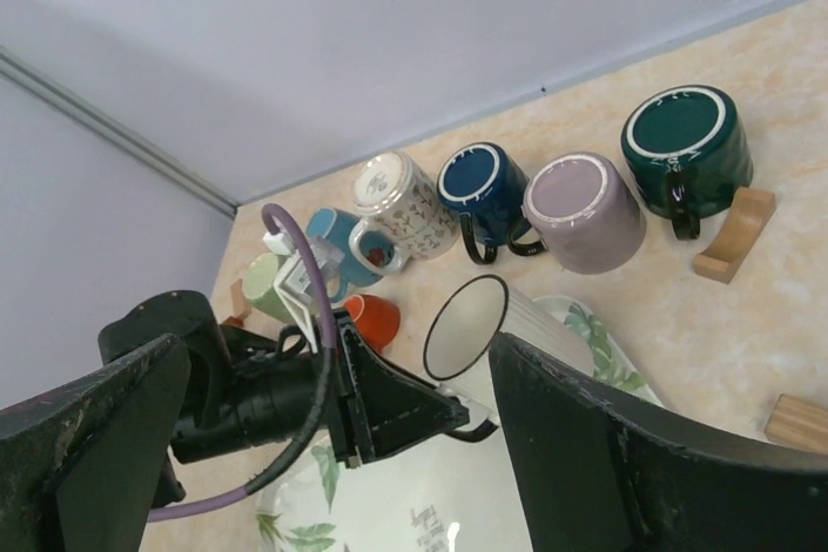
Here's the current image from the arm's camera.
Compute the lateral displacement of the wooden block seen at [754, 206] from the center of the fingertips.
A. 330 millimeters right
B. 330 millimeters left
A.
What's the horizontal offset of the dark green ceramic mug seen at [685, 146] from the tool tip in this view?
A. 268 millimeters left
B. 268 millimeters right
B.
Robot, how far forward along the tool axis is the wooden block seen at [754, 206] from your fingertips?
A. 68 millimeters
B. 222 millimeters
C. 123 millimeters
B.
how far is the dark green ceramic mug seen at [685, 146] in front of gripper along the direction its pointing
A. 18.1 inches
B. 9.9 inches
B.
